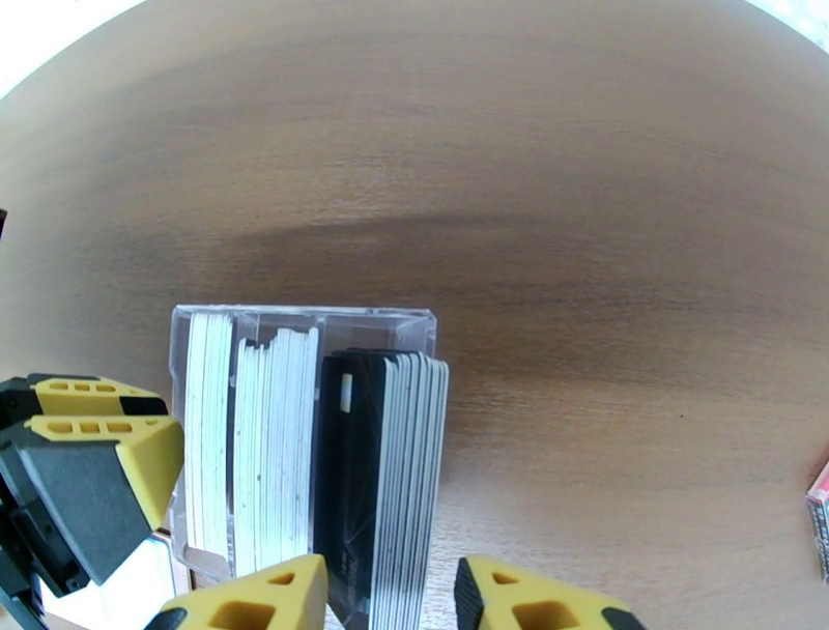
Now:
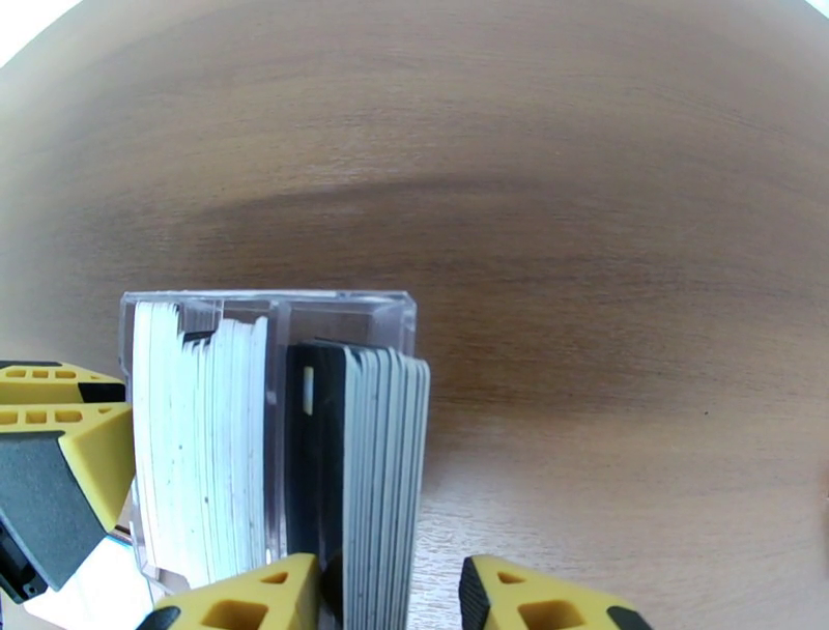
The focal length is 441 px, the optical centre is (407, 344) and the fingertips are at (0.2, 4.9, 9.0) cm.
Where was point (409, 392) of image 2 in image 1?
[433, 388]
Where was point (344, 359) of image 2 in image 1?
[383, 362]
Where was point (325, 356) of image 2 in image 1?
[365, 361]
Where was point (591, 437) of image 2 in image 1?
[579, 437]
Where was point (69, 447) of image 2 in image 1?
[125, 454]
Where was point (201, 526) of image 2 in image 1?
[252, 501]
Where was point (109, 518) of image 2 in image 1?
[155, 518]
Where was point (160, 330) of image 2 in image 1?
[215, 337]
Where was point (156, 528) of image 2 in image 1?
[200, 513]
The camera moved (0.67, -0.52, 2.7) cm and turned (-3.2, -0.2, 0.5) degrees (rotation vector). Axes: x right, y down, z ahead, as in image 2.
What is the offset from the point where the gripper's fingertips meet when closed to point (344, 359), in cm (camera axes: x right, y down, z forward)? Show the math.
Match in image 1: (383, 362)
Lens distortion: small
With the camera's turn undone = (383, 362) rotated by (3.2, 0.2, -0.5) degrees = (385, 338)
Disparity in x = 385 − 344 = 41 px
Pixels from centre = 385 − 407 = -22 px
Depth = (focal length × move right − pixels from centre × move ahead) / disparity = (441 × 0.67 − (-22) × 2.7) / 41 = (295.47 − (-59.4)) / 41 = 354.87 / 41 = 8.7 cm
Right of the camera = (x − centre x) × depth / focal length = (344 − 407) × 8.7 / 441 = -1.2 cm
Down from the camera = (y − centre y) × depth / focal length = (359 − 344) × 8.7 / 441 = 0.3 cm
From the fingertips = (right, down, depth) − fingertips = (-1.2, 0.3, 8.7) − (0.2, 4.9, 9.0) = (-1.4, -4.6, -0.3) cm
Between the fingers? no
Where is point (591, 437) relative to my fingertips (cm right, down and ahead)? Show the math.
Match in image 1: (579, 437)
Lens distortion: small
With the camera's turn undone = (579, 437) rotated by (3.2, 0.2, -0.5) degrees = (580, 410)
Disparity in y = 410 − 437 = -27 px
Pixels from centre = 410 − 344 = 66 px
Depth = (focal length × move down − pixels from centre × move ahead) / disparity = (441 × (-0.52) − 66 × 2.7) / (-27) = (-229.32 − 178.2) / (-27) = -407.52 / (-27) = 15.1 cm
Right of the camera ≈ 6.9 cm
Down from the camera ≈ 3.5 cm
From the fingertips = (right, down, depth) − fingertips = (6.9, 3.5, 15.1) − (0.2, 4.9, 9.0) = (6.7, -1.4, 6.1) cm
Between the fingers? no
